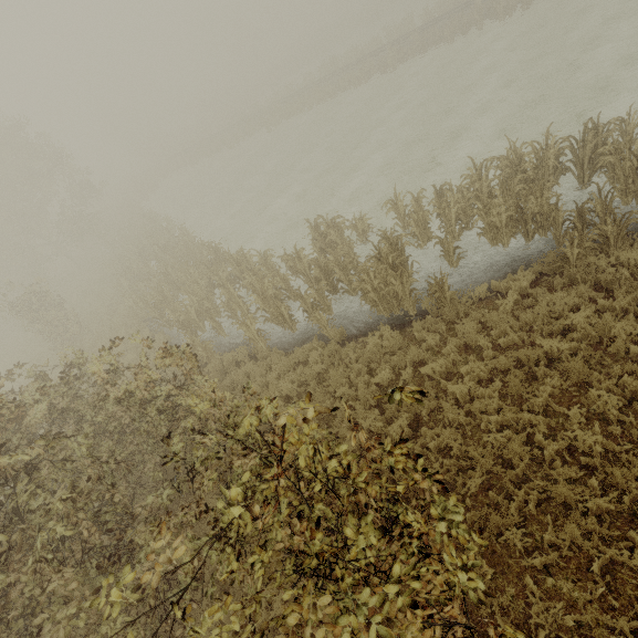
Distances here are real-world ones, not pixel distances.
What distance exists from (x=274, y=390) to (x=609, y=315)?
759 cm

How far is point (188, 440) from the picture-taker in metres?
8.04

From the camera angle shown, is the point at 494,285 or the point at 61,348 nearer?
the point at 494,285

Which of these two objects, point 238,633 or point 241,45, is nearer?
point 238,633

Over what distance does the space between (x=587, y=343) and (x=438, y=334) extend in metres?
2.90

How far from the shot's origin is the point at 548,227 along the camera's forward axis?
8.97 meters

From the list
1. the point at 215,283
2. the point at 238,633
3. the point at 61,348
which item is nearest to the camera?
the point at 238,633

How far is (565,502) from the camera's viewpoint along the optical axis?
5693mm

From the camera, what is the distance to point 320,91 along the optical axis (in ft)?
101

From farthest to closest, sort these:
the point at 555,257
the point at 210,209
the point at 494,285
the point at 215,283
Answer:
the point at 210,209 → the point at 215,283 → the point at 494,285 → the point at 555,257

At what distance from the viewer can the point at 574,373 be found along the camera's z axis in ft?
21.8

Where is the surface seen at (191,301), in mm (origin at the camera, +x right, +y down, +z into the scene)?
(-5195, -733, 14270)

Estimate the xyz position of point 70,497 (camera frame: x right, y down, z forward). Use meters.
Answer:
(-3.78, 2.70, 5.33)

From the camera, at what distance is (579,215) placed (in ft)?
27.1

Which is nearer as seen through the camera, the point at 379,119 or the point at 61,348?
the point at 61,348

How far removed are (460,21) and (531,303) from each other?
2691 cm

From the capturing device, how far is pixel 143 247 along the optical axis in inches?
900

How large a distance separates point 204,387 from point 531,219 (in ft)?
30.1

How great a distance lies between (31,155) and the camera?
24.8 metres

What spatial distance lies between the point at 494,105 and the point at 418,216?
10.8 meters

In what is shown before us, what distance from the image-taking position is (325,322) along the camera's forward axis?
33.8ft

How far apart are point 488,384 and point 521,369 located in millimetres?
692
